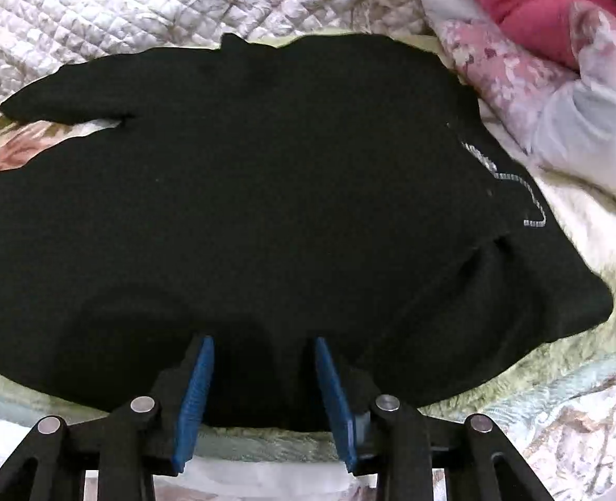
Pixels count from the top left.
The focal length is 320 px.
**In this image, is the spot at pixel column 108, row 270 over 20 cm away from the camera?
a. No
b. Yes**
a. No

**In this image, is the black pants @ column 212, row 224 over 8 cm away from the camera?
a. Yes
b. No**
a. Yes

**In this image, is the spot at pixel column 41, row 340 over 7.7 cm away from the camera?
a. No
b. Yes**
b. Yes

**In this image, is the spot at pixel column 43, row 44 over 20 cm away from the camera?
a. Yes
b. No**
a. Yes

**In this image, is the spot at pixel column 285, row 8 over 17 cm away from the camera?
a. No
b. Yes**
b. Yes

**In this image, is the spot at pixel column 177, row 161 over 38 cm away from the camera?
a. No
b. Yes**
a. No

